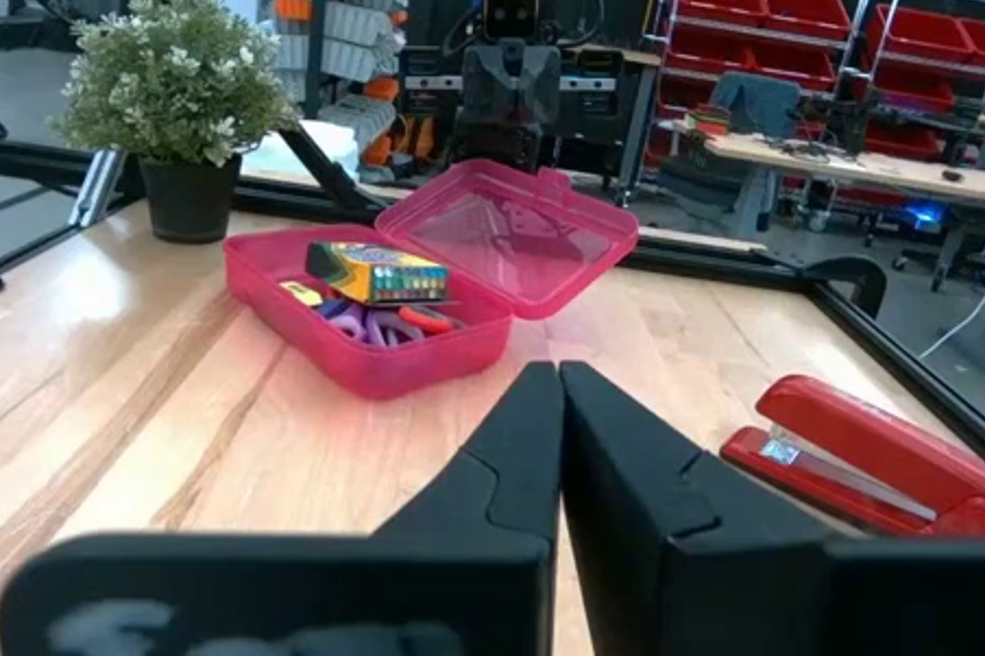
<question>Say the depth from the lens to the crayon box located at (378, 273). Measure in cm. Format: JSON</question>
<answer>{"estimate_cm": 50}</answer>
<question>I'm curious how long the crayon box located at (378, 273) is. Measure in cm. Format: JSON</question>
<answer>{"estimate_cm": 11}</answer>
